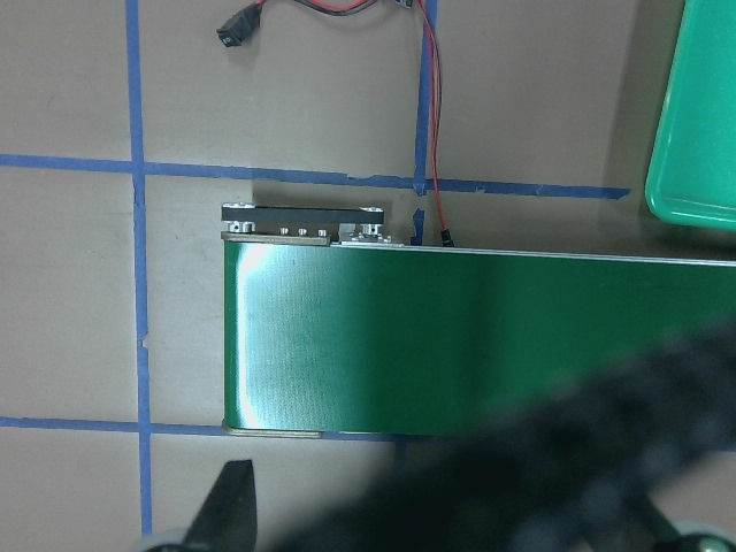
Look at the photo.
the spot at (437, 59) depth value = 443 millimeters
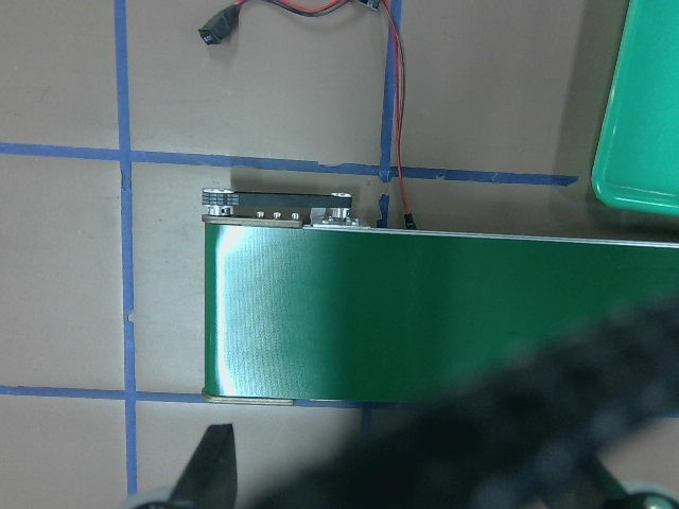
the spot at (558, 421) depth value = 262 millimeters
